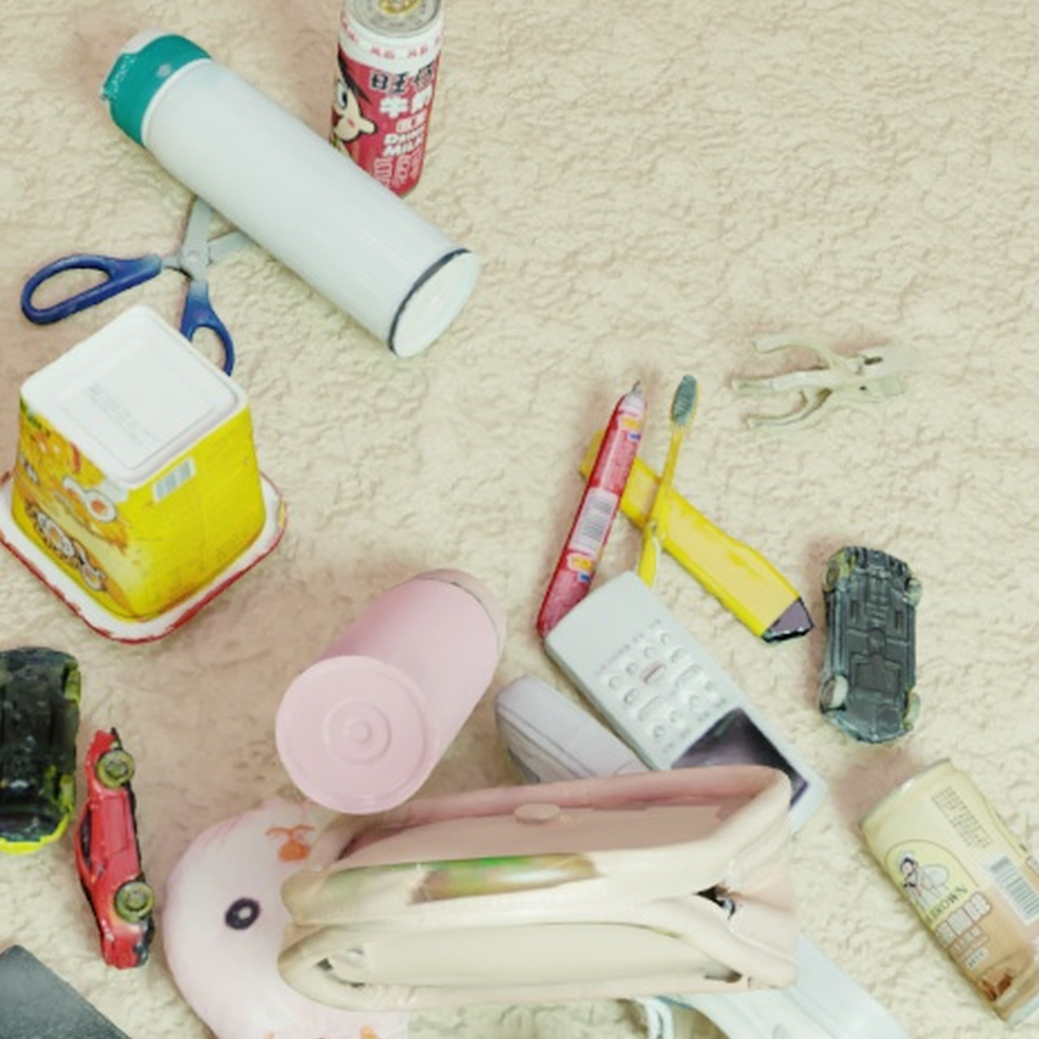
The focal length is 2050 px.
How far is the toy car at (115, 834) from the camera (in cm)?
89.8
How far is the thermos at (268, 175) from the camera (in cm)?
108.2
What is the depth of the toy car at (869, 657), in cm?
102.2
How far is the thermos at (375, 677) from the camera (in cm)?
89.5
